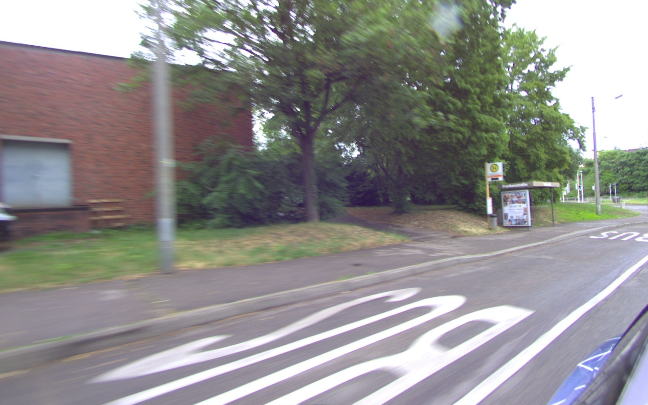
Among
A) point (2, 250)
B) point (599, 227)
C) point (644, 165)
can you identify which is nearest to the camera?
point (2, 250)

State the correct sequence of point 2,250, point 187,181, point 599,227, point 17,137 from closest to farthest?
point 2,250 → point 17,137 → point 187,181 → point 599,227

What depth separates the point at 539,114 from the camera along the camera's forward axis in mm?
22809

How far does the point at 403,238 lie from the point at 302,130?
595cm

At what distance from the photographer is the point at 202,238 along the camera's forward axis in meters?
9.51

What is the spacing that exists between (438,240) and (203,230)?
8.55m

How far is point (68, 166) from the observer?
11796mm

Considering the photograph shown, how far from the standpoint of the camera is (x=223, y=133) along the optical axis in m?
12.5

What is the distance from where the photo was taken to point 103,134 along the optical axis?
12130mm

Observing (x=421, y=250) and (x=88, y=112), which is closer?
(x=421, y=250)

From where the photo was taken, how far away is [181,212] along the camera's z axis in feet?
40.3

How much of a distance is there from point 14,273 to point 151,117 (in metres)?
8.63

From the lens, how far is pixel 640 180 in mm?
62186

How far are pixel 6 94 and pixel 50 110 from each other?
1.12 metres

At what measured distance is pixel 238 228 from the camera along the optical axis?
11.3m

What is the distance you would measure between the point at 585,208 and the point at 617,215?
2.20 meters

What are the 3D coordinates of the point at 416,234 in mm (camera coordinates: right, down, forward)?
(4221, 1504, 14583)

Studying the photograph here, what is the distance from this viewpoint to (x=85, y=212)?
35.5 ft

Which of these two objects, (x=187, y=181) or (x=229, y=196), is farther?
(x=187, y=181)

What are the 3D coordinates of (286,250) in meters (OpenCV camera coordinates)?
(-0.91, 1.37, 9.23)

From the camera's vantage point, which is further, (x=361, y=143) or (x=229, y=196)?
(x=361, y=143)

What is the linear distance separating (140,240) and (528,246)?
11967 mm

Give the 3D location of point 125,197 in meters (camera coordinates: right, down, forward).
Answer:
(-7.29, -0.03, 12.55)
